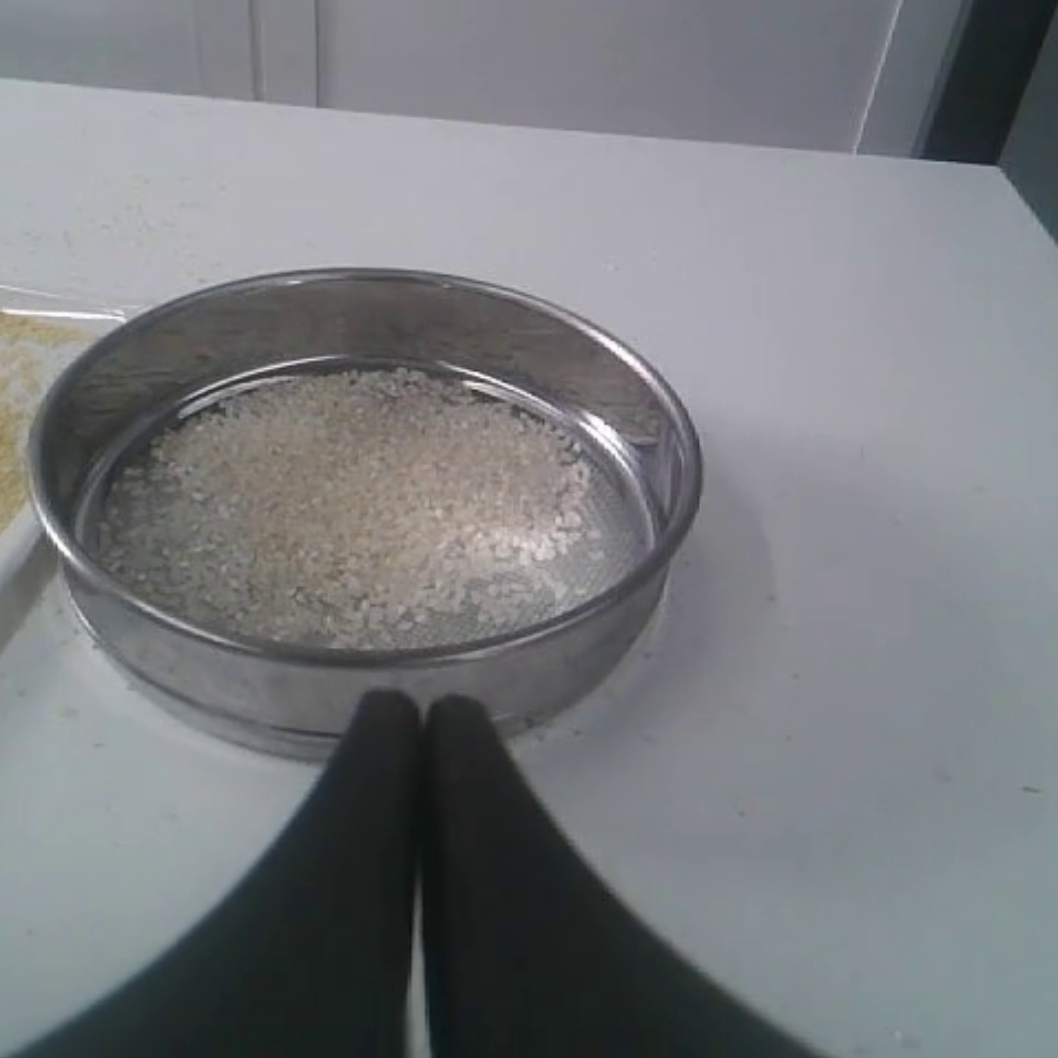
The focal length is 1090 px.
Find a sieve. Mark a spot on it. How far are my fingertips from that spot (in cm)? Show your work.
Where the fingertips would meet: at (436, 789), depth ≈ 12.0 cm
Sieve: at (226, 344), depth ≈ 42.3 cm
Ahead = object depth - fingertip depth = 42.3 - 12.0 = 30.3 cm
Right of the fingertips ≈ -7.7 cm
Down from the fingertips ≈ -8.8 cm
Straight-line distance = √(ahead² + right² + down²) = √(30.3² + (-7.7)² + (-8.8)²) = 32.5 cm
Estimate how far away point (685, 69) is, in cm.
95.3
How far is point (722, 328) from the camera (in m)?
0.510
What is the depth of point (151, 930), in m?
0.269
